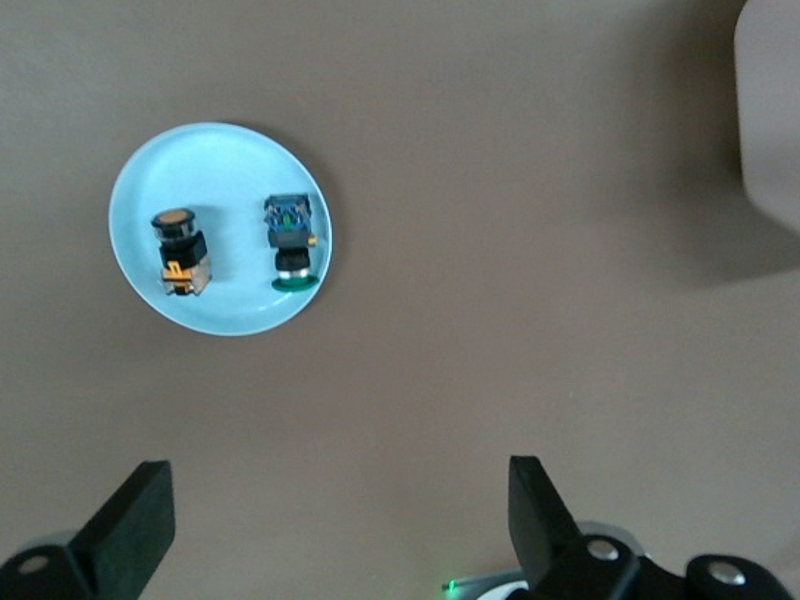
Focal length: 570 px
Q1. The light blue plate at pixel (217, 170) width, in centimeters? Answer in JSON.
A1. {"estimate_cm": 18.5}

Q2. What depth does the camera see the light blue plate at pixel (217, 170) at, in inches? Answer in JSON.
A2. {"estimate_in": 18.5}

